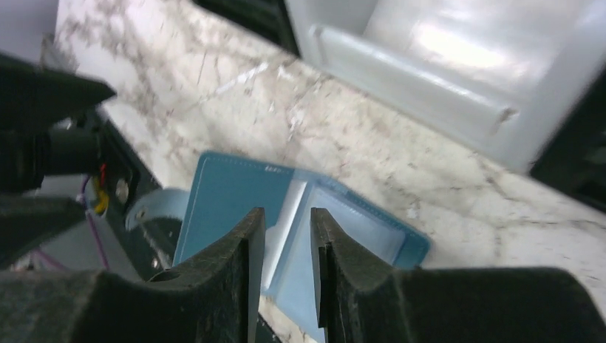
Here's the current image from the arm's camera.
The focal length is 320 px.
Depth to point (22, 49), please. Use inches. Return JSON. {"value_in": 21.5}
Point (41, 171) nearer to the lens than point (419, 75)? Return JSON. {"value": false}
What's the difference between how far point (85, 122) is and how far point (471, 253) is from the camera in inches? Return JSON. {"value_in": 10.2}
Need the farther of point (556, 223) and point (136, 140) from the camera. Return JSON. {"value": "point (136, 140)"}
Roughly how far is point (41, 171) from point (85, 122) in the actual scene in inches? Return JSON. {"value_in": 3.5}
